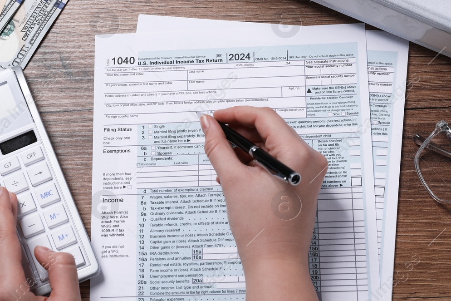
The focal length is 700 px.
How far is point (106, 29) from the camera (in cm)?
61.9
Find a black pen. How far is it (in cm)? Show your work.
Position in the image: (260, 155)
Edges: (216, 120), (298, 182)
Span in pixels = √((298 − 216)² + (182 − 120)²) = 103 px
Actual span ≈ 7.6 cm
Depth = focal length × actual span ÷ span in pixels = 700 × 7.6 ÷ 103 = 51.7 cm
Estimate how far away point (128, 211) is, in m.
0.585
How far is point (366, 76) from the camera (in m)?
0.596
